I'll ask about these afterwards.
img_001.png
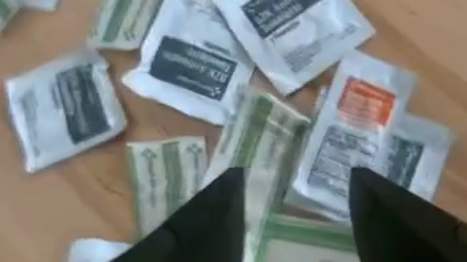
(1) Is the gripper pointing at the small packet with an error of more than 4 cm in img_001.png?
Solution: No.
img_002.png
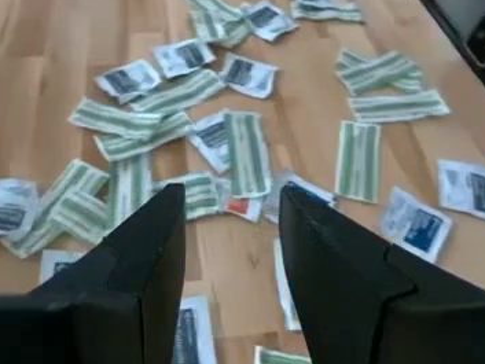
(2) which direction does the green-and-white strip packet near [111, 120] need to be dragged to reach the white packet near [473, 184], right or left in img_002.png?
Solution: Right.
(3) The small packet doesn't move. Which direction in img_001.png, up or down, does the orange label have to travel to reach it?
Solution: Up.
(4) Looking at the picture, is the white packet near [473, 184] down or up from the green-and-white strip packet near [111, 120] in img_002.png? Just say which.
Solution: Down.
